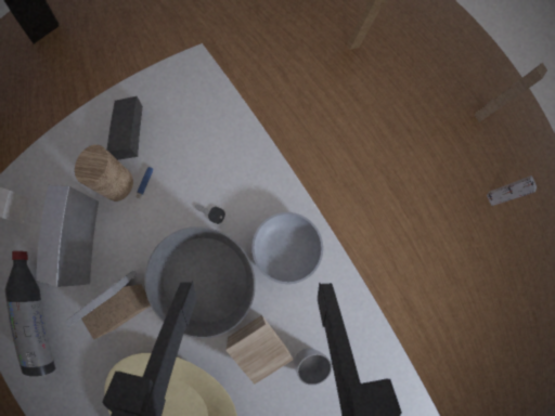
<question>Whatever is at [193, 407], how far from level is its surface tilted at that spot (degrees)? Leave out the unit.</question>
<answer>0</answer>
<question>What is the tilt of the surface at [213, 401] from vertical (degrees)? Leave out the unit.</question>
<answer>68</answer>
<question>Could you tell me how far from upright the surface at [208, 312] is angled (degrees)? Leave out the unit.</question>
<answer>90</answer>
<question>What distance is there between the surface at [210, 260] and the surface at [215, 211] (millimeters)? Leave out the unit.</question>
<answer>66</answer>
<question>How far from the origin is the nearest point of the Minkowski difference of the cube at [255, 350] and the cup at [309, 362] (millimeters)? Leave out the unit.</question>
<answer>18</answer>
